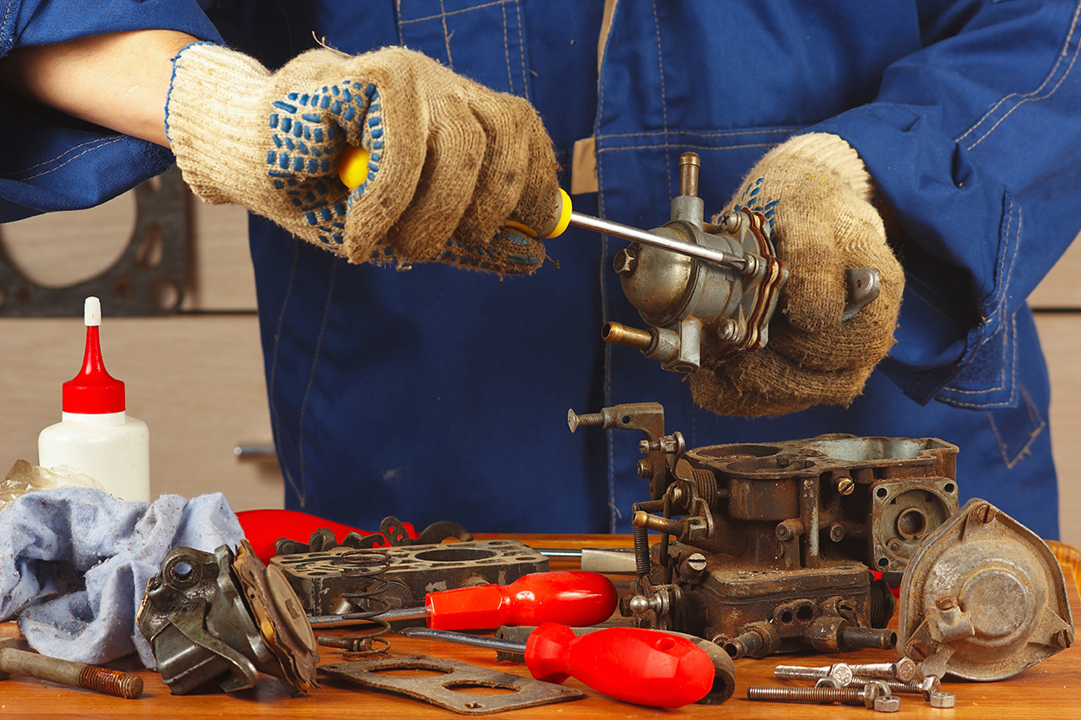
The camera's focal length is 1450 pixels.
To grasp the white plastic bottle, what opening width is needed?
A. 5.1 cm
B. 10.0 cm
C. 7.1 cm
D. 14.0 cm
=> A
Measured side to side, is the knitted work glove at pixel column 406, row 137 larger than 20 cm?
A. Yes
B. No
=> B
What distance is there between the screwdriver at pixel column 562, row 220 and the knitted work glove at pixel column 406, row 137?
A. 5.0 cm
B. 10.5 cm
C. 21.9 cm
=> B
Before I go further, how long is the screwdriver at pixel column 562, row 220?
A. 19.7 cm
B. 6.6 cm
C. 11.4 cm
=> A
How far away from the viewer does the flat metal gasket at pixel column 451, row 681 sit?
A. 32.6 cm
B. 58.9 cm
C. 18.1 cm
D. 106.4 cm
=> B
